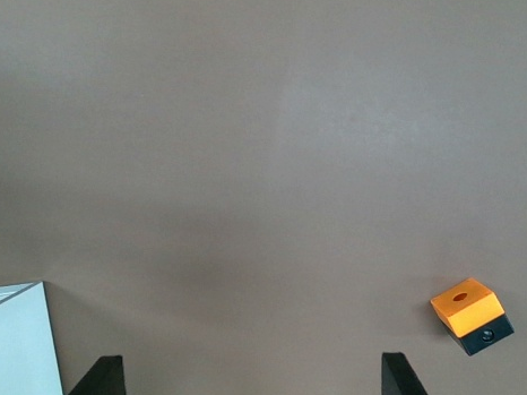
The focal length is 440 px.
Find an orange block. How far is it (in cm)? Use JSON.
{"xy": [466, 307], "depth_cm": 58.8}
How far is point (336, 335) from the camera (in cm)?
67.0
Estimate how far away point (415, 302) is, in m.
0.663
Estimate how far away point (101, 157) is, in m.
0.638
